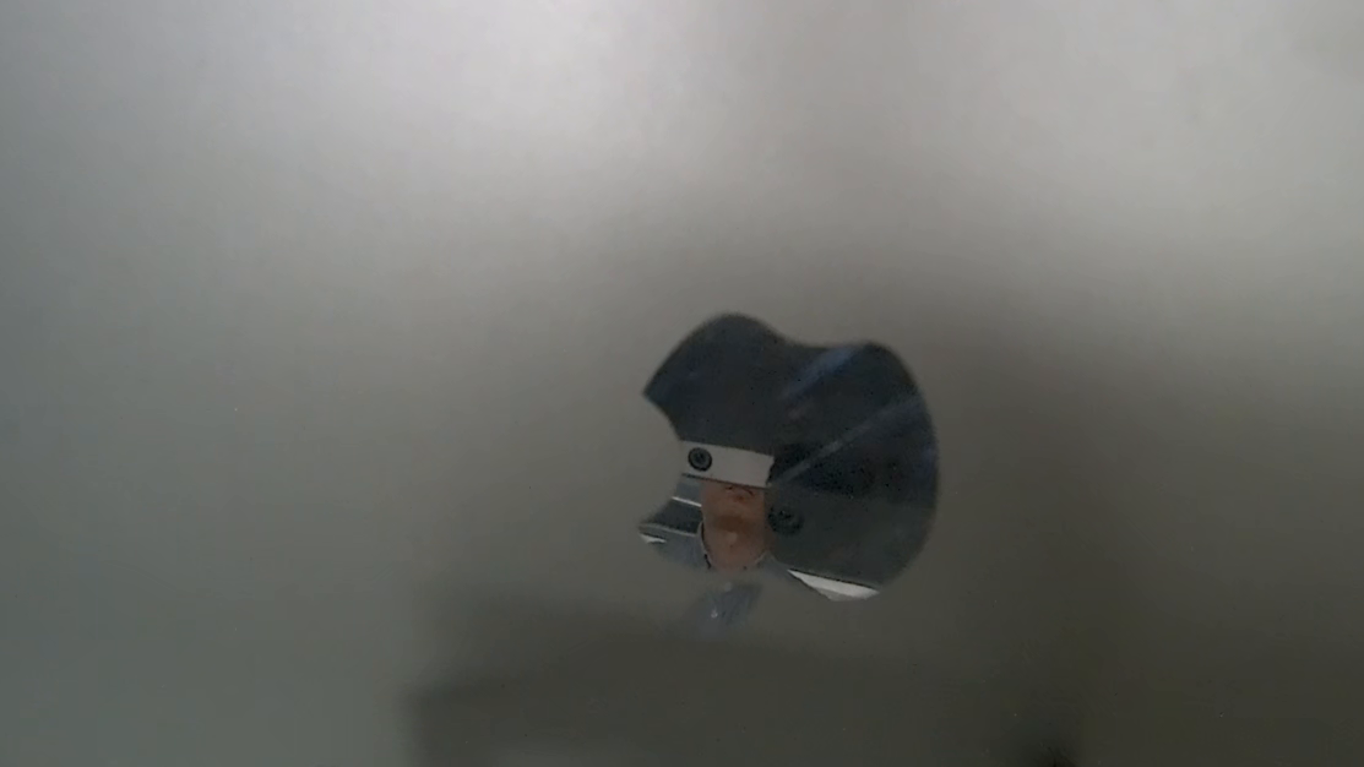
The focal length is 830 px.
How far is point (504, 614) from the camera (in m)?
0.100
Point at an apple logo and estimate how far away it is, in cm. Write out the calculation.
Position in the image: (804, 495)
Edges: (677, 470), (936, 480)
Size in the image = √((936 − 677)² + (480 − 470)²) = 259 px
Real size ≈ 2.7 cm
Depth = focal length × real size ÷ size in the image = 830 × 2.7 ÷ 259 = 8.7 cm
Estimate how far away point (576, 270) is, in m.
0.083
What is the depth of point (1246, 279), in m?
0.074
